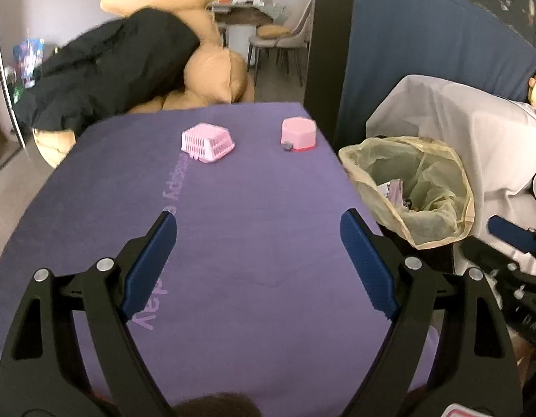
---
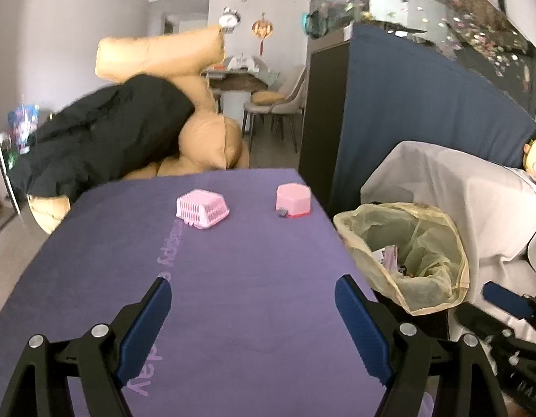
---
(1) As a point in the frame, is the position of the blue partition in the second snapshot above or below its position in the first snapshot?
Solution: Below.
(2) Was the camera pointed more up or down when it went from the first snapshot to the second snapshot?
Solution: Up.
